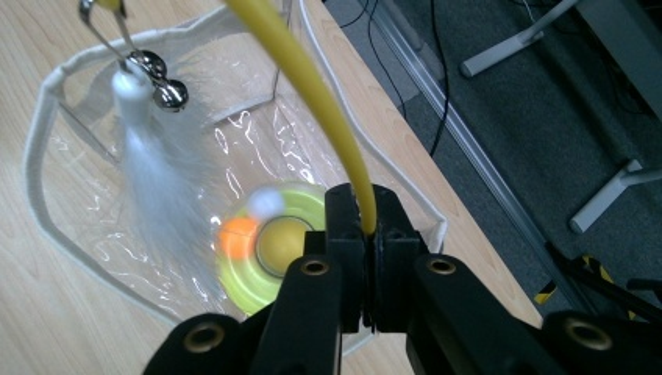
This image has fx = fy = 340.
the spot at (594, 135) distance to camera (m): 1.53
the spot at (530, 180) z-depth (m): 1.39
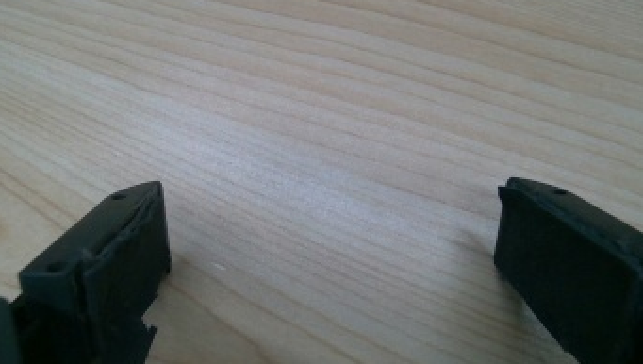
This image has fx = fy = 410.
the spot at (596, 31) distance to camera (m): 0.14
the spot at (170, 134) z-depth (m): 0.12
